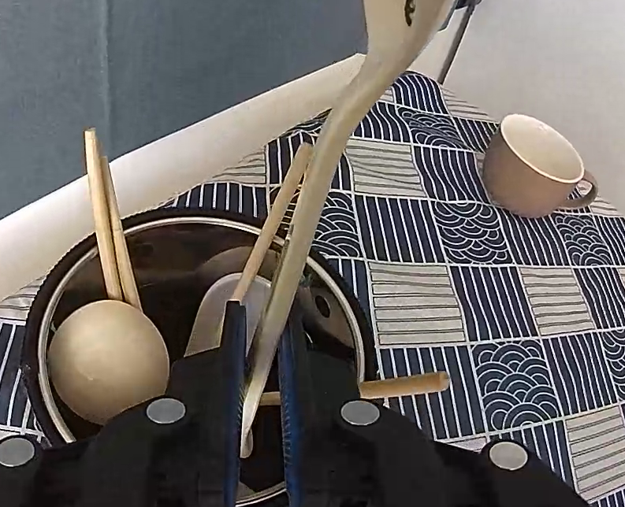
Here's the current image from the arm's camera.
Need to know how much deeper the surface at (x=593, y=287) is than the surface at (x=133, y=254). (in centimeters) 26.1 centimetres
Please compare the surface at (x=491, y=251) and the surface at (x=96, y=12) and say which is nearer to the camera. the surface at (x=96, y=12)
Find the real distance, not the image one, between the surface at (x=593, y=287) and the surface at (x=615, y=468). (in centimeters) 18.2 centimetres
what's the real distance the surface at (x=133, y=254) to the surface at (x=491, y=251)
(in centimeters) 34.1 centimetres
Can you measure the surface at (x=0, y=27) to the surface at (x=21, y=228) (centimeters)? 16.1 centimetres
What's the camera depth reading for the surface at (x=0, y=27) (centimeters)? 20.4 centimetres
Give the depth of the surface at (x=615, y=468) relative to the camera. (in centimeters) 30.8 centimetres
